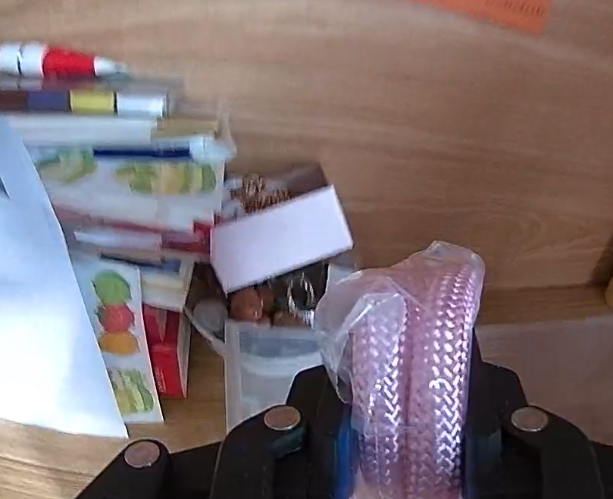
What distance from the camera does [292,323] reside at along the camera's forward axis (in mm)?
242

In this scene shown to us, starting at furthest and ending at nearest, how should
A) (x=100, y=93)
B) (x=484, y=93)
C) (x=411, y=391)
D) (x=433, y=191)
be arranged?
(x=433, y=191) > (x=484, y=93) > (x=100, y=93) > (x=411, y=391)

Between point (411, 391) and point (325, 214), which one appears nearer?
point (411, 391)

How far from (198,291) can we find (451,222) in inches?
7.36

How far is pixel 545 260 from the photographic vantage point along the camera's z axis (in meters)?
0.360

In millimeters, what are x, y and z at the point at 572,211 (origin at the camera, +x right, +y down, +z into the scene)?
(213, -28, 331)

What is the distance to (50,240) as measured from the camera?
14.9 cm

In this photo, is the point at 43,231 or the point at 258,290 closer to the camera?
the point at 43,231

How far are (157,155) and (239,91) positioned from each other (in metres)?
0.085

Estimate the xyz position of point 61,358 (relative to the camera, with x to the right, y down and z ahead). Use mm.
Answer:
(-119, 52, 198)

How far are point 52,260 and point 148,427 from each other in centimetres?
13.1

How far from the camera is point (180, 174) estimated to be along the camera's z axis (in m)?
0.192

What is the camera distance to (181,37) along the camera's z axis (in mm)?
236

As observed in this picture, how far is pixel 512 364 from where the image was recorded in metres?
0.250

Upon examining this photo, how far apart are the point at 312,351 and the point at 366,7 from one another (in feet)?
0.601

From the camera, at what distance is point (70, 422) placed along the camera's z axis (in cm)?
22.9

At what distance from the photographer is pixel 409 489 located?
7.8 cm
